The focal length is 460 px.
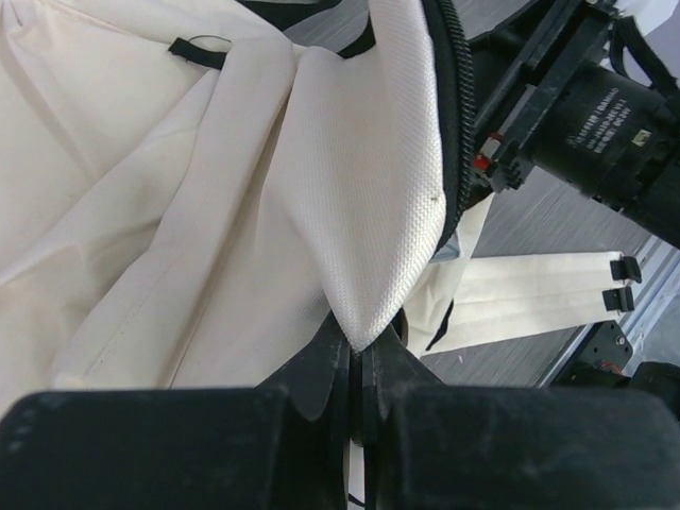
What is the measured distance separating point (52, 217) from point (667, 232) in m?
0.391

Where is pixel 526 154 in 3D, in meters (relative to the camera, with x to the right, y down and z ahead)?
(0.094, -0.050, 0.225)

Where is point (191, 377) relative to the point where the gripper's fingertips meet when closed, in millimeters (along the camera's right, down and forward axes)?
(-97, 58, 141)

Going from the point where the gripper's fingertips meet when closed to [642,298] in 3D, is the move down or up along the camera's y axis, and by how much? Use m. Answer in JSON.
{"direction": "down", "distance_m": 0.038}

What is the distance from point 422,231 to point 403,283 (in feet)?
0.043

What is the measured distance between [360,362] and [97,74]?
0.352 metres

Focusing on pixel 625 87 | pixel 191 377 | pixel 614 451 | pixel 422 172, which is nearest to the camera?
pixel 614 451

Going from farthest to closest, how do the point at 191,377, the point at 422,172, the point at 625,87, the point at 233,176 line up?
the point at 233,176 → the point at 191,377 → the point at 625,87 → the point at 422,172

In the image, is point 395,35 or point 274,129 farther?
point 274,129

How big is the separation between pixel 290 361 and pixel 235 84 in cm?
29.9

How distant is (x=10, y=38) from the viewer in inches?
13.18

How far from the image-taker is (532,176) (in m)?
0.519

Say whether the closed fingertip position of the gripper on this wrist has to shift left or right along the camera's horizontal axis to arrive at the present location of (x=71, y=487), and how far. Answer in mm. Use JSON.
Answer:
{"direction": "left", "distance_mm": 22}

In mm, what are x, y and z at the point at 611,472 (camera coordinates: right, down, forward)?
(18, 14, 29)

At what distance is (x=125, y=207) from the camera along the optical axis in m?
0.339

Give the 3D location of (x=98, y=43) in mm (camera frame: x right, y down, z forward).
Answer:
(-180, -159, 350)

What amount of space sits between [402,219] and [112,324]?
0.260 meters

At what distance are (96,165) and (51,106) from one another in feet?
0.163

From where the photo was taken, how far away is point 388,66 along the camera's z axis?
116 millimetres

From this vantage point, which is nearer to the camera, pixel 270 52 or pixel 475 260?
pixel 270 52

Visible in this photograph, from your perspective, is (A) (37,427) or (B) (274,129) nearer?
(A) (37,427)

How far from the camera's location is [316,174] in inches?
5.38

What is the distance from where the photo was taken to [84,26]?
34.7cm

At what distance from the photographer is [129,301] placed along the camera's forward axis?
0.310 metres

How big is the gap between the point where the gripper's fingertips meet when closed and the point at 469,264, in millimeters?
362

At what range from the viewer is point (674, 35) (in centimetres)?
47.8

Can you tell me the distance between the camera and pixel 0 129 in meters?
0.335
